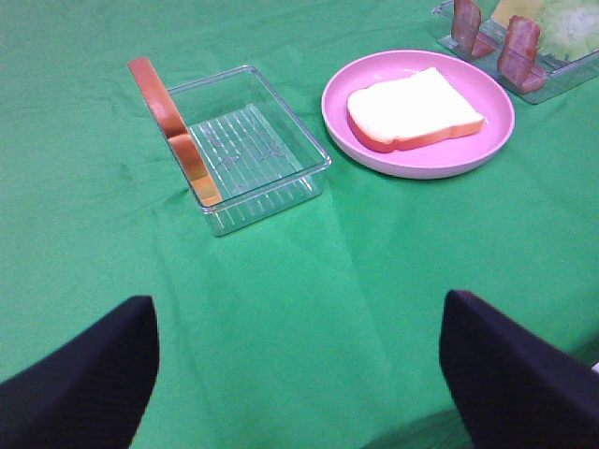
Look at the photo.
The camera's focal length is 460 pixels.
the bench at (374, 262) range from camera ... 16.5 in
the spot at pixel (371, 265) depth ... 16.4 in
camera proximity the spot at pixel (337, 37) vs the spot at pixel (268, 261) ... The spot at pixel (268, 261)
lens-to-spot at pixel (549, 176) distance ... 19.0 in
